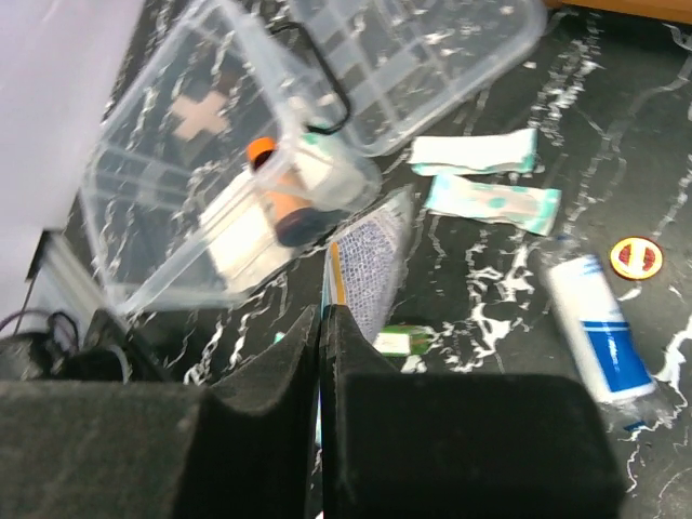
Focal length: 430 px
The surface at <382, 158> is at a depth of 13.8 in.
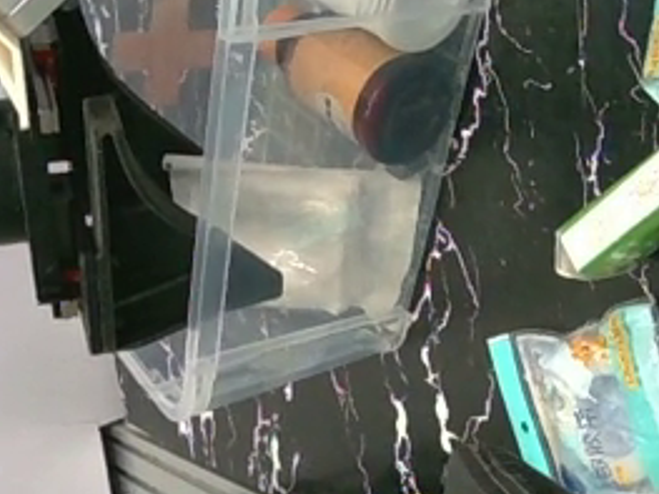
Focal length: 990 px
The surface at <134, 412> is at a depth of 31.2 in.
